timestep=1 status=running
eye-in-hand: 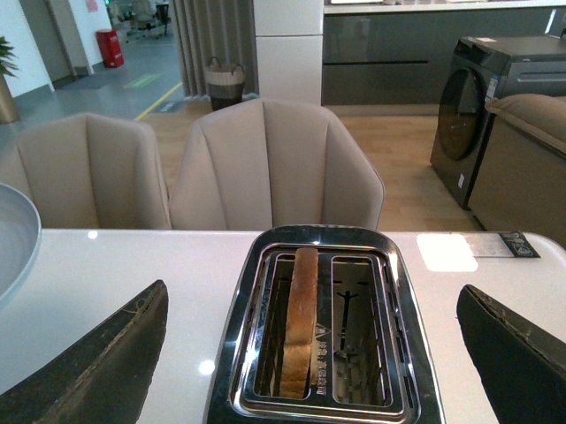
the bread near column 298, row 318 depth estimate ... 24 cm.
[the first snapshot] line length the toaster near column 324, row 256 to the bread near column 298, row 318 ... 11 cm.
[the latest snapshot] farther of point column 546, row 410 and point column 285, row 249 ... Point column 285, row 249.
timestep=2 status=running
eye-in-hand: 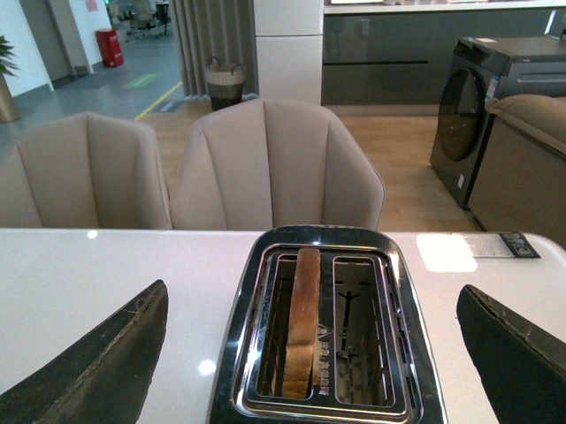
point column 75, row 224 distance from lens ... 87 cm.
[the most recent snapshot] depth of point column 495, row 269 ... 61 cm.
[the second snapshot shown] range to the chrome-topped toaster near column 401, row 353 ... 26 cm.
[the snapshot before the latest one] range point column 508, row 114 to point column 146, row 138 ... 161 cm.
